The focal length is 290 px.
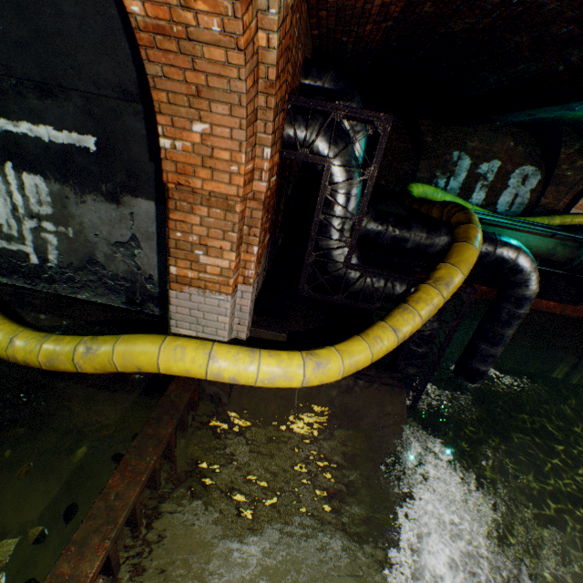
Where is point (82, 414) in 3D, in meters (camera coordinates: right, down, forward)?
(-2.31, 1.36, 3.22)

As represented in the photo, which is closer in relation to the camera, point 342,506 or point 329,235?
point 342,506

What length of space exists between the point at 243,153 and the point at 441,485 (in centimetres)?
1072

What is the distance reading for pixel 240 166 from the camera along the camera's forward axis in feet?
7.82

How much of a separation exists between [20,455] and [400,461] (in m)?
4.00

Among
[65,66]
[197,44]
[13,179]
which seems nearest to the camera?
[197,44]

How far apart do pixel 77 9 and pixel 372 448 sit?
5041 mm

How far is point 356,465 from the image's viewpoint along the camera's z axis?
3.26m

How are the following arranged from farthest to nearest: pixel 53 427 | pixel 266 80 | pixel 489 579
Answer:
pixel 489 579 → pixel 53 427 → pixel 266 80

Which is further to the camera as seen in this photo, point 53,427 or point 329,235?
point 329,235

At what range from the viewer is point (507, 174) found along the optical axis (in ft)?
37.6

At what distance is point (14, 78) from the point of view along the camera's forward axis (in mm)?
2826

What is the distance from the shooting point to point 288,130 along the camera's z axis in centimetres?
387

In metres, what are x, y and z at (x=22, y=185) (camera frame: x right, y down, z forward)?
(-3.15, -1.24, 3.42)

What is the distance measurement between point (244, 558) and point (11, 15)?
5017 mm

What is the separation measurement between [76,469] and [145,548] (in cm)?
107

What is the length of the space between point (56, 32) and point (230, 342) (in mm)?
3259

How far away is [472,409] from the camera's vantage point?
37.7 ft

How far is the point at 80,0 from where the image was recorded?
7.52ft

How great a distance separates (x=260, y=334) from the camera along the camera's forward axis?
389cm

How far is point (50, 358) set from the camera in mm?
3170

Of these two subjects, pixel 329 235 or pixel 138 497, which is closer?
pixel 138 497

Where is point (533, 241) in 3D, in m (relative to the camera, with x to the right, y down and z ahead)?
(7.07, -1.45, 8.52)
